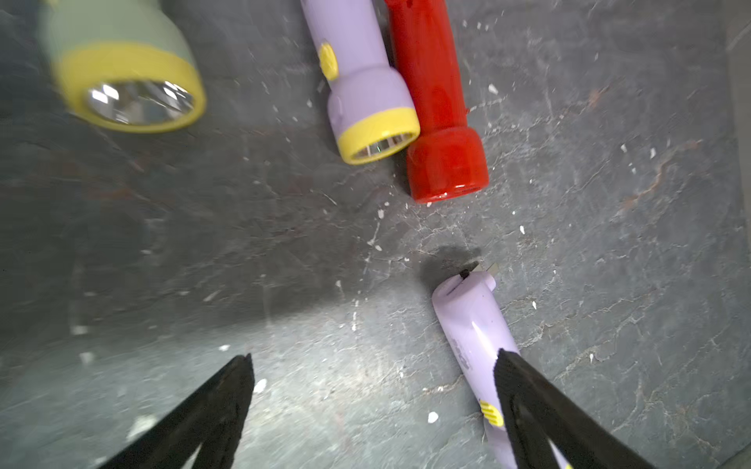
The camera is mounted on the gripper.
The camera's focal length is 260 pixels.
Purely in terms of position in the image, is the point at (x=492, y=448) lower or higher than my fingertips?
Lower.

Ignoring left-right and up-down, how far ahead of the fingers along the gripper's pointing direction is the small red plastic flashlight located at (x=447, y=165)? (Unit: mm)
Approximately 77 millimeters.

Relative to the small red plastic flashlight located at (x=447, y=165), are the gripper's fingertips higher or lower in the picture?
Lower.

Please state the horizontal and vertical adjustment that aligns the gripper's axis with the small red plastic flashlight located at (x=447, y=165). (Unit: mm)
Right 39 millimeters and up 51 millimeters.

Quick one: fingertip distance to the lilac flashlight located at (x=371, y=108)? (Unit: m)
Approximately 0.106 meters.

